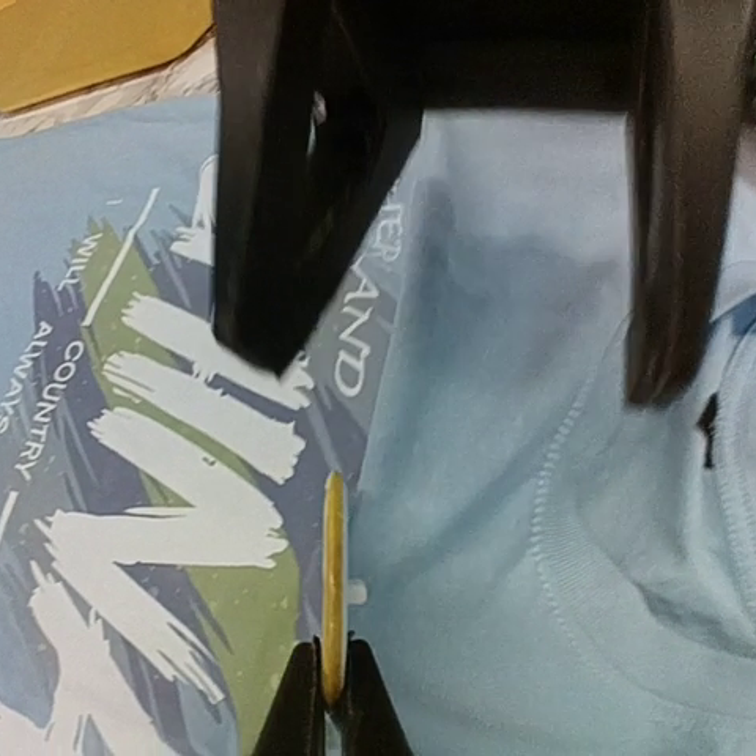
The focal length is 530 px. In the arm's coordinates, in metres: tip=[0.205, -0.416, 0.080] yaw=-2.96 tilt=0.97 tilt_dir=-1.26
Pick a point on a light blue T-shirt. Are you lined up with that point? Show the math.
Light blue T-shirt: at (581, 566)
Going straight down, the gripper lands at: (376, 665)
Gap right in the picture ≈ 0.066 m
Gap up in the picture ≈ 0.024 m
Picture right, in the arm's axes = (cos(yaw), sin(yaw)) = (cos(-2.96), sin(-2.96)) = (-0.984, -0.181)
Picture up, in the arm's axes = (-sin(yaw), cos(yaw)) = (0.181, -0.984)
Move = gap right × picture right + gap up × picture up = 0.066 × (-0.984, -0.181) + 0.024 × (0.181, -0.984) = (-0.061, -0.036) m
New position = tip + move = (0.205, -0.416) + (-0.061, -0.036) = (0.144, -0.452) m
Length of the move = √((-0.061)² + (-0.036)²) = 0.071 m
Lined up (within 0.02 m)? 0.071 ≥ 0.02, so no
